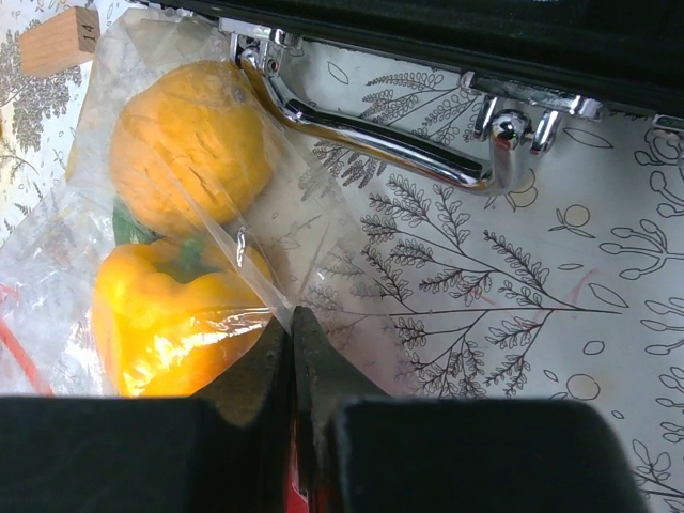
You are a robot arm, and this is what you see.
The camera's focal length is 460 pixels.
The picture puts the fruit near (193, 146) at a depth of seventeen centimetres.
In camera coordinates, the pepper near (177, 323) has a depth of sixteen centimetres.
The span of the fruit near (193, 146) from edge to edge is seven centimetres.
